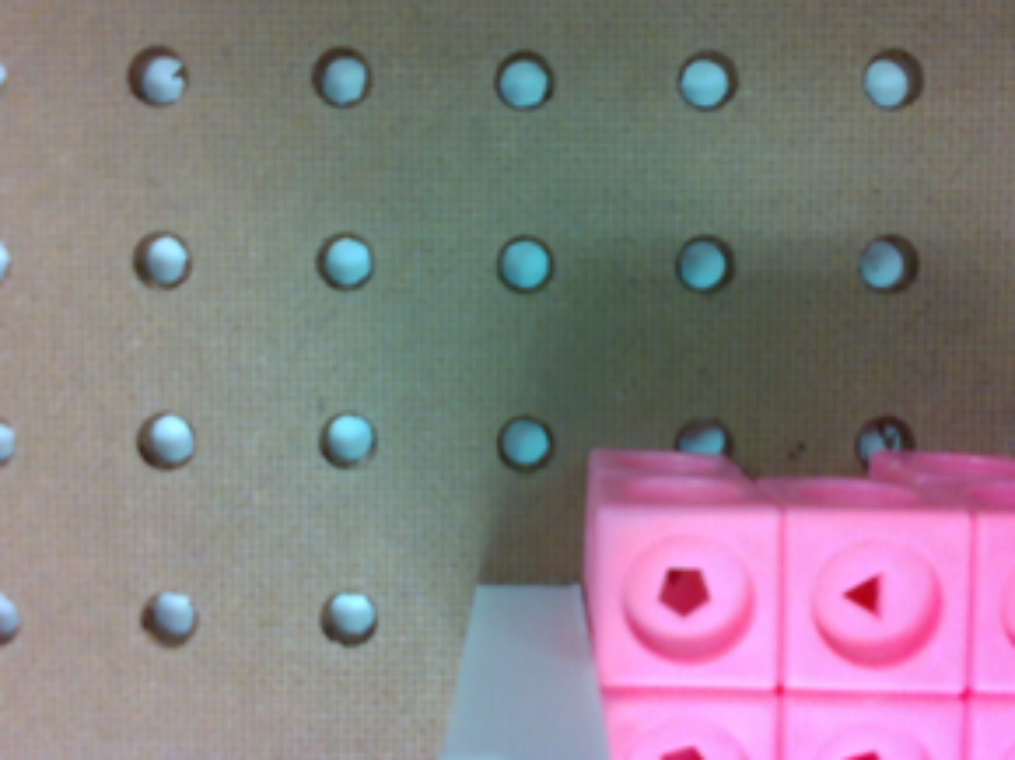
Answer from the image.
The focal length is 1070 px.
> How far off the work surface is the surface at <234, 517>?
0.0 cm.
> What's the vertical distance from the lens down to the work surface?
15.1 cm.
